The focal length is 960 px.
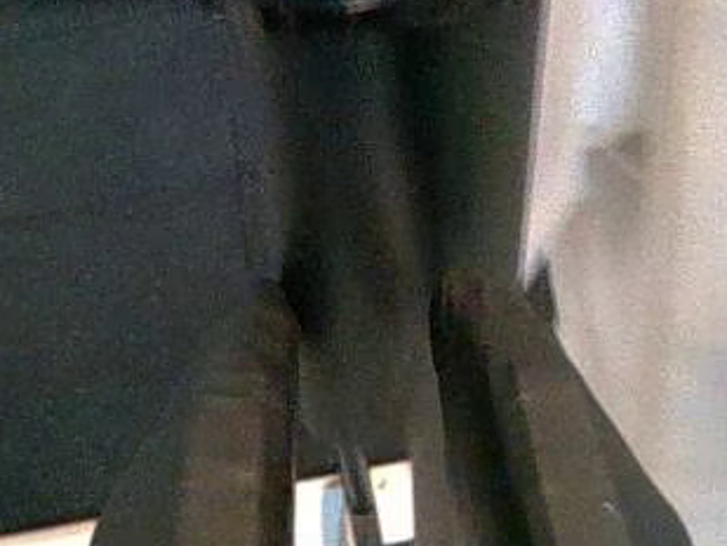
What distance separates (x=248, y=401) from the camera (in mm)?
81

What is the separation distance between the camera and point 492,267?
0.104 m

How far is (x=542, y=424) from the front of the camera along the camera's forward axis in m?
0.076

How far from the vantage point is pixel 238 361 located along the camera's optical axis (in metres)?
0.091

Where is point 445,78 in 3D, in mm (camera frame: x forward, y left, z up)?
(82, -7, 17)

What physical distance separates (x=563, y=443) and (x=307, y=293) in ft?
0.124

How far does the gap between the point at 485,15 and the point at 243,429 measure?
39 millimetres

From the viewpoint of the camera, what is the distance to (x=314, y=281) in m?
0.102

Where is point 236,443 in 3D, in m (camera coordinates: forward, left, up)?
(0.074, 0.010, -0.013)

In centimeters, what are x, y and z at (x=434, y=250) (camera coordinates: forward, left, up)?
(9.9, -0.7, 0.2)

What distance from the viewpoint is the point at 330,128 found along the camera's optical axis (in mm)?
85

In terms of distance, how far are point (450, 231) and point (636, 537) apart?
0.121ft

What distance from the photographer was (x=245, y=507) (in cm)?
6.9

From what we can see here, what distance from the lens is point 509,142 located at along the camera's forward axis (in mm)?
92

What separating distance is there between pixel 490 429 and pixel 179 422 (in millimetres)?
25

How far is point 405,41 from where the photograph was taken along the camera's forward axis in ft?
0.257

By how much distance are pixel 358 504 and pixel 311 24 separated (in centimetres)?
75.6

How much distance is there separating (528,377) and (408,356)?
0.034 metres
